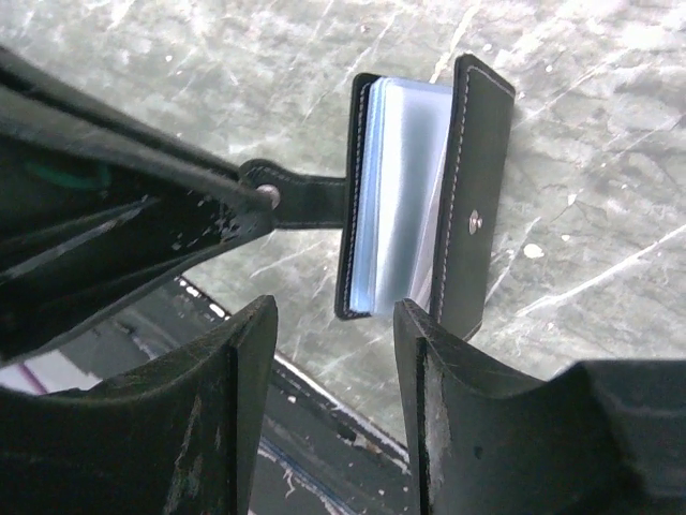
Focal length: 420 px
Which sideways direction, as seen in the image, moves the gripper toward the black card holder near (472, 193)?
right
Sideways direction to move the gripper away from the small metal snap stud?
left
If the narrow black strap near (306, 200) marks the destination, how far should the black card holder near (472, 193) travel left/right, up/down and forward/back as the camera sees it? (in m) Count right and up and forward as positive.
(-0.06, 0.00, -0.01)
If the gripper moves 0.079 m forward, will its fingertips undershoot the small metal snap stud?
No.
